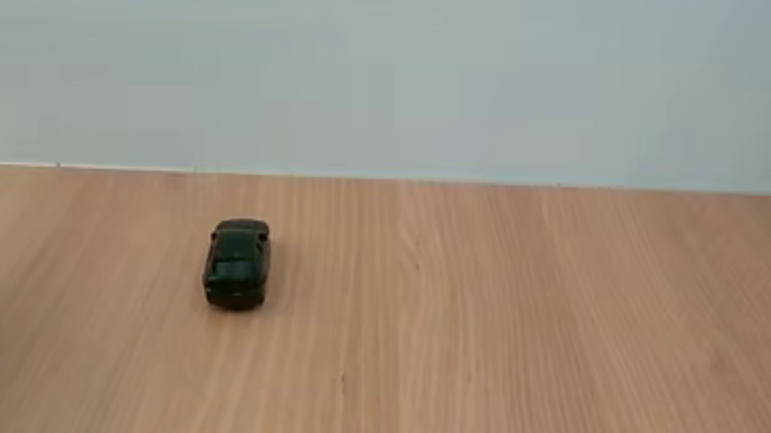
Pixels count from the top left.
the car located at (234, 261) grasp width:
3 centimeters
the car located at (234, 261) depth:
37 centimeters
